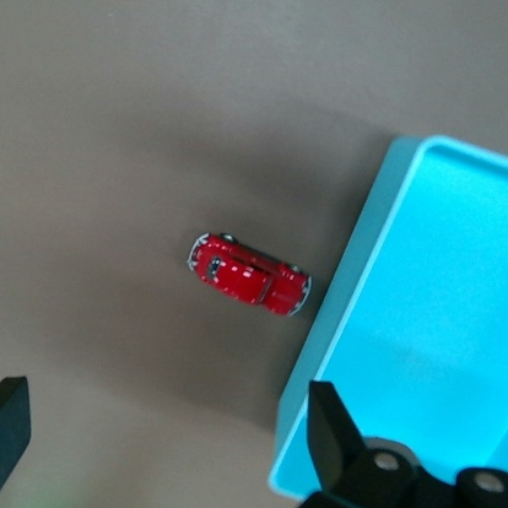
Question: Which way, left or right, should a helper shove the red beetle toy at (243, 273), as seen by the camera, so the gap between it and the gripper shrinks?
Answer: left

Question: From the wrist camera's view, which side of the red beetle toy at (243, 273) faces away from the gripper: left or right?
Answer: right

